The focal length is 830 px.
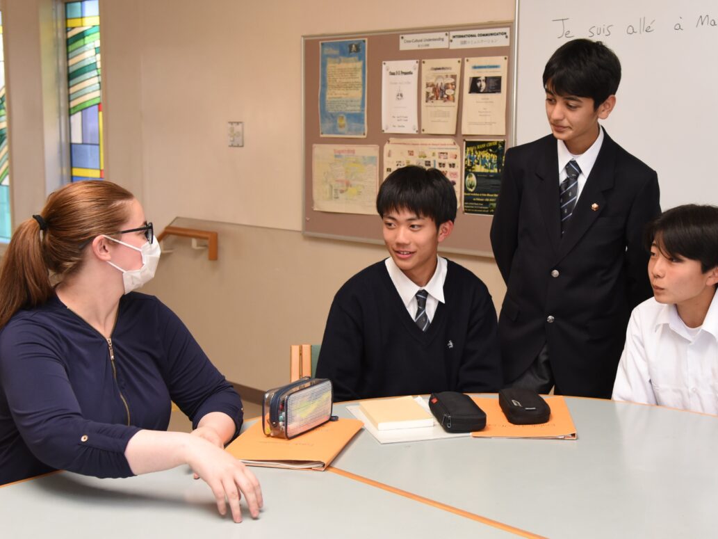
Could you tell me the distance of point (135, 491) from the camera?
1.38 m

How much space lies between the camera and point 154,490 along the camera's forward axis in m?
1.38

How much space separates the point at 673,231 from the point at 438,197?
0.60 metres

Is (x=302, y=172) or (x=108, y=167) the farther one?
(x=108, y=167)

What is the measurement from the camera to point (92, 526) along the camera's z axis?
4.11ft

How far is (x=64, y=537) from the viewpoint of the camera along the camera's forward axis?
1.22 m

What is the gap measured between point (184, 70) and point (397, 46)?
4.99 ft

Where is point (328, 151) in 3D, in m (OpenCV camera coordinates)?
(-0.15, -0.58, 4.07)

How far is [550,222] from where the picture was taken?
2389mm

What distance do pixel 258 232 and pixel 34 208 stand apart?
213cm

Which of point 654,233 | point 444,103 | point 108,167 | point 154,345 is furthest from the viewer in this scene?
point 108,167

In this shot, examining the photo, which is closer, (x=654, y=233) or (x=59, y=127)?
(x=654, y=233)

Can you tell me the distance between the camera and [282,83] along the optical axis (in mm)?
4234

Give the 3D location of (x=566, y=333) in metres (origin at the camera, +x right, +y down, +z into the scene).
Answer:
(0.60, 0.18, 2.39)

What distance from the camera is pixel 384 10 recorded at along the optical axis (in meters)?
3.79

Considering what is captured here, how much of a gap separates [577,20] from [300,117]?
1535mm

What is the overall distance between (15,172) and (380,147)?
3045 mm

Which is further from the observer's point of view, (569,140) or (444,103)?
(444,103)

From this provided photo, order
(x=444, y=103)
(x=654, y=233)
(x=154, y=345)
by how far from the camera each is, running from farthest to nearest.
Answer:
1. (x=444, y=103)
2. (x=654, y=233)
3. (x=154, y=345)

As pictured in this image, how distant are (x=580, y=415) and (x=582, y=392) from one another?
0.64 meters

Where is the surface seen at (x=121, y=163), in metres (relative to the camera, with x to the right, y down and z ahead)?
(-1.45, -0.65, 5.03)

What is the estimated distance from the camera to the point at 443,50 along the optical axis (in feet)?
11.8

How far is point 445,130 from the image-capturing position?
364 cm
